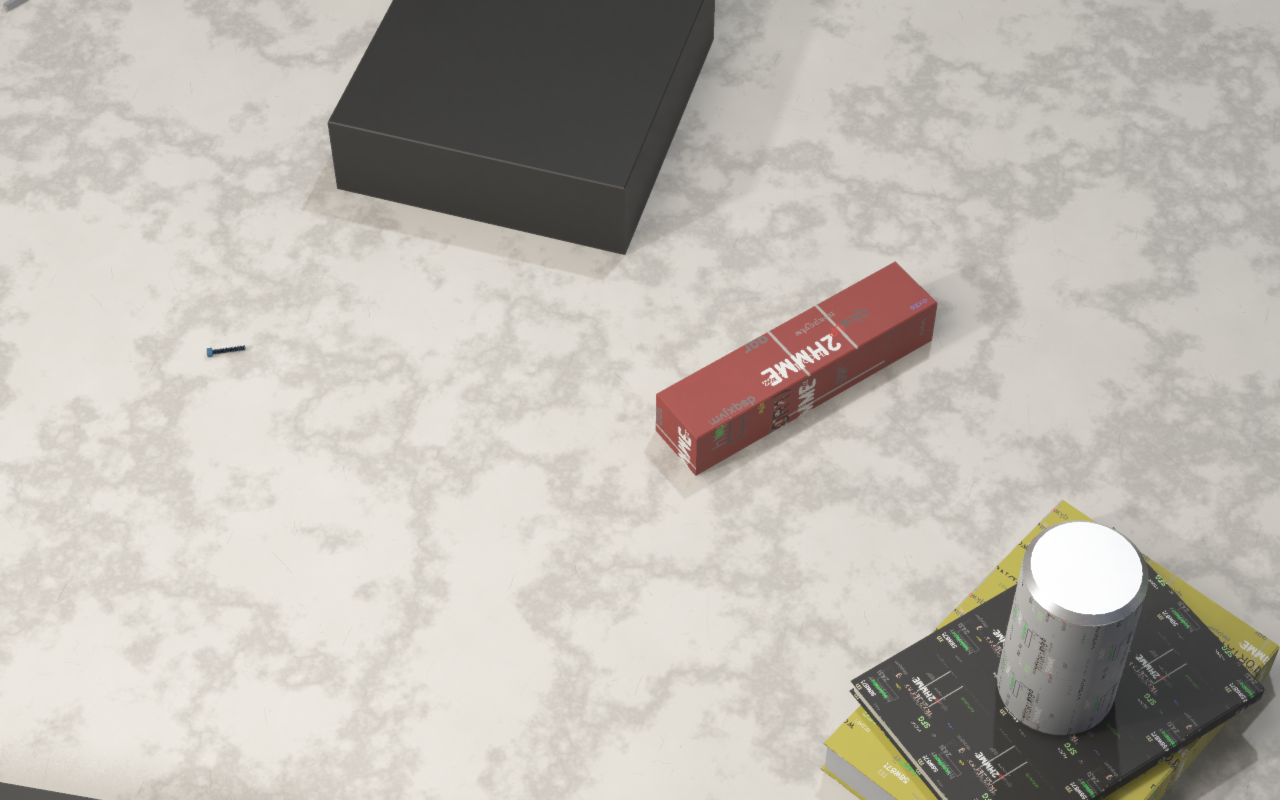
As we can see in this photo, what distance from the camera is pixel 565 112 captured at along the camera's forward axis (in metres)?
1.60

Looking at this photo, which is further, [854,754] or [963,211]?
[963,211]

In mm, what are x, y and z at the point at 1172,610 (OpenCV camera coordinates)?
(307, 122, 1388)

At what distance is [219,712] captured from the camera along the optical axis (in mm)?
1394

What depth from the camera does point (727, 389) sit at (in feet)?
4.89

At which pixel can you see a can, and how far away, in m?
(1071, 626), 1.246 m

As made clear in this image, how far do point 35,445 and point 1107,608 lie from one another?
682 millimetres

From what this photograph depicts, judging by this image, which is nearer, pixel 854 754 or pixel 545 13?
pixel 854 754

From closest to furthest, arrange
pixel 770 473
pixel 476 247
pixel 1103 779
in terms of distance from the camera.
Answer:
pixel 1103 779 < pixel 770 473 < pixel 476 247

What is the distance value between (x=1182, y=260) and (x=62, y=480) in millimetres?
744

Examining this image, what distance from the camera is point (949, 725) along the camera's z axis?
134.1cm

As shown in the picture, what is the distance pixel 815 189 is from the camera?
5.400 feet

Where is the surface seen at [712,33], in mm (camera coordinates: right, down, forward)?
(52, -263, 1724)

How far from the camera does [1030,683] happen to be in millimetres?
1305

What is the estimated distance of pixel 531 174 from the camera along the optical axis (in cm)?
157.3

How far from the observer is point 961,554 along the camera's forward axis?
57.55 inches

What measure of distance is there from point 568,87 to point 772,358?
25.0cm

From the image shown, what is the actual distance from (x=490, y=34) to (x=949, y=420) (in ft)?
1.36
